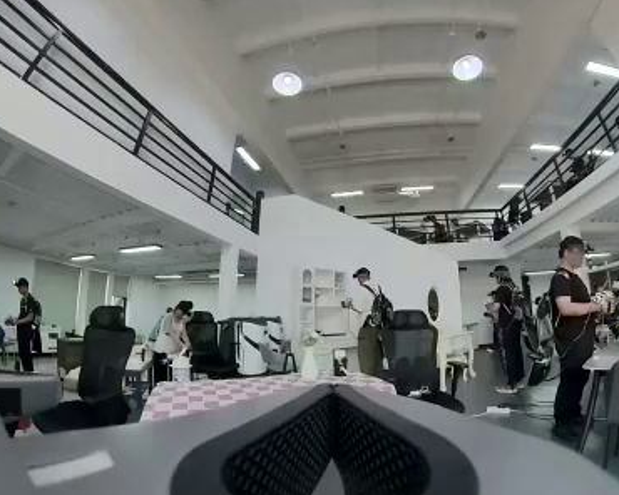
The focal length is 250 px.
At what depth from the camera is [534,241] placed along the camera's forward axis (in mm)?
4092

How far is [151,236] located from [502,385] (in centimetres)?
652.6

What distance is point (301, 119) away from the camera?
6565mm

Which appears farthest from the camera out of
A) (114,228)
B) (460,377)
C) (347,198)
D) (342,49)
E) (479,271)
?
(347,198)

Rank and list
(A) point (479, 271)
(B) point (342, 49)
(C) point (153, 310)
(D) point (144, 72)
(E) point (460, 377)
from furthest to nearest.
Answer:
(C) point (153, 310) → (A) point (479, 271) → (B) point (342, 49) → (E) point (460, 377) → (D) point (144, 72)

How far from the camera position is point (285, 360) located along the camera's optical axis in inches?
117.95

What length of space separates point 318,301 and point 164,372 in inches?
103.23

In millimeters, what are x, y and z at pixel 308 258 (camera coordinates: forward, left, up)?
(4710, 19, -200)

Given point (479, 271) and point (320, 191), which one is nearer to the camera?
point (479, 271)

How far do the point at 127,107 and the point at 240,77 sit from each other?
3144mm

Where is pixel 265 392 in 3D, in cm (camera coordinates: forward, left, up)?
(114.9, 23.6, -72.1)

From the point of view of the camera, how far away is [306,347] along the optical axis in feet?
4.631

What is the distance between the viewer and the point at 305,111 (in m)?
6.298

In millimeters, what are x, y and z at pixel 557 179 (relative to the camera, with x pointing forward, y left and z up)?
(3277, -4452, 1343)

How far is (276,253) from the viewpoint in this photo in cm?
503.5

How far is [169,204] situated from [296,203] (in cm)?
261.9

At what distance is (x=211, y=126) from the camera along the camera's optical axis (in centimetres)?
443.5

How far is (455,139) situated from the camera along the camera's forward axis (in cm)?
648.0

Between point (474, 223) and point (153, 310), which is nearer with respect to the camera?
point (474, 223)

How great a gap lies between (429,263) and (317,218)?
2.307 meters

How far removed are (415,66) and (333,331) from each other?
5.996m

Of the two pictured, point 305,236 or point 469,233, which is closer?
point 305,236

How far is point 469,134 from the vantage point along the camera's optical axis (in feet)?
20.355
